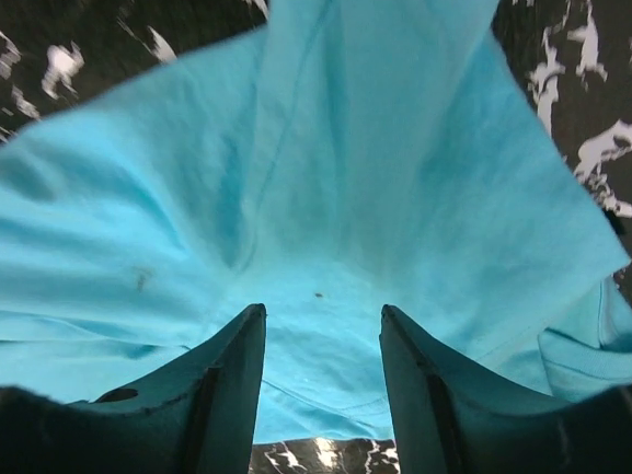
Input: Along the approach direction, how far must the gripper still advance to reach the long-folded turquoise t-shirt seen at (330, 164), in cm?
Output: 4.6
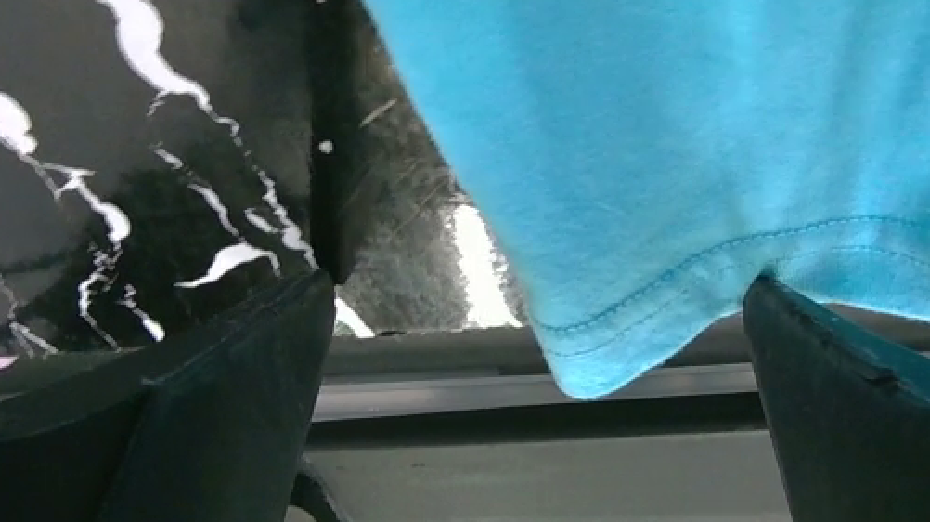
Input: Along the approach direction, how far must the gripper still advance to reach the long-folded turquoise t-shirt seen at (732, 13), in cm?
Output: 0.9
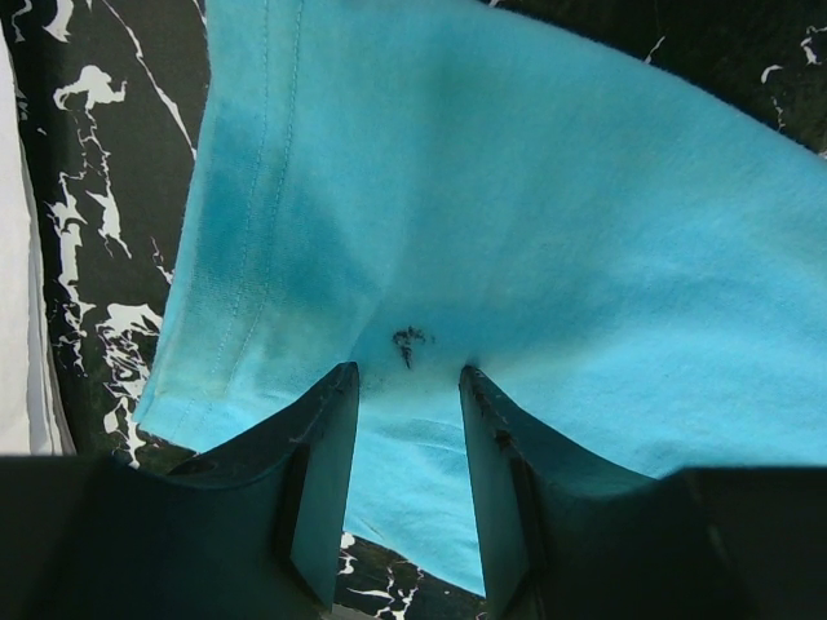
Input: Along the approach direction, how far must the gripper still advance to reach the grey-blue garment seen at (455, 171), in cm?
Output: 2.5
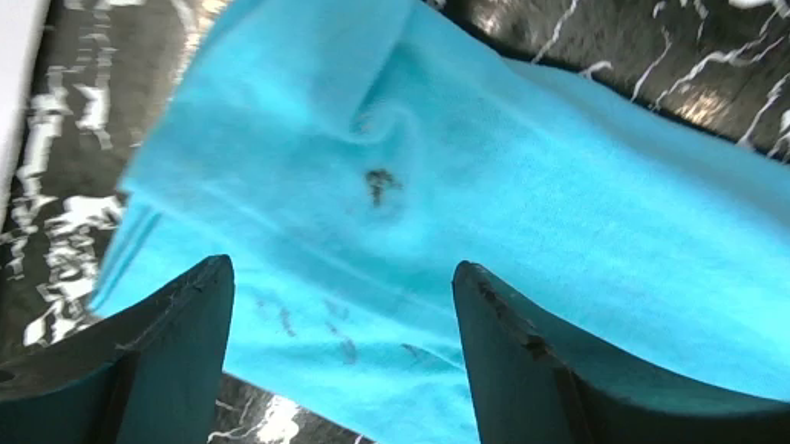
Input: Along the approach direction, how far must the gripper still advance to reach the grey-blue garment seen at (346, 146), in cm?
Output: 4.7
